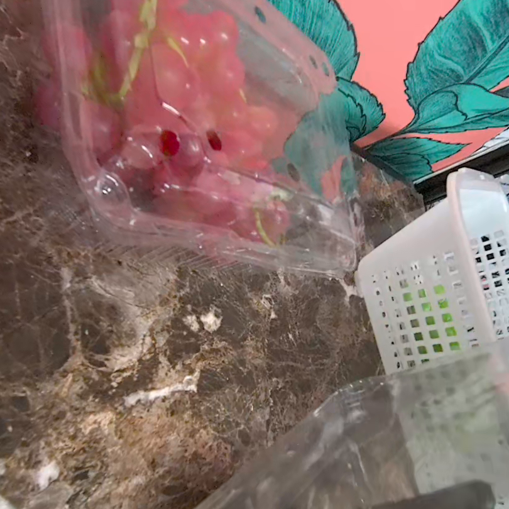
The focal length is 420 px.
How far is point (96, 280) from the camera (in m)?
0.19
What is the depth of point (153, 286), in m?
0.21
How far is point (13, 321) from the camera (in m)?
0.16
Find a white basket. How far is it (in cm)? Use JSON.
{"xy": [444, 278], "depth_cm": 31.6}
